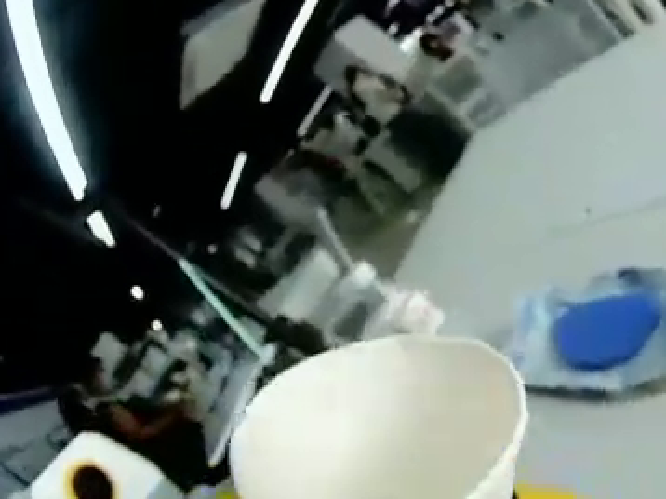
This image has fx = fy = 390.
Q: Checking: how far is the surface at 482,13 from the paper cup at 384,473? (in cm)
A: 380.5 cm
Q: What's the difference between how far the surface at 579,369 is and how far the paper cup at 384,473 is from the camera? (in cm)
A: 20.4 cm
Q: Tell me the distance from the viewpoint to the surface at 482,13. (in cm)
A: 291.0 cm
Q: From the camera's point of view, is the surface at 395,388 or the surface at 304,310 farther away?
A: the surface at 304,310
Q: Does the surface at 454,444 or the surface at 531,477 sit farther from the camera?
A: the surface at 531,477
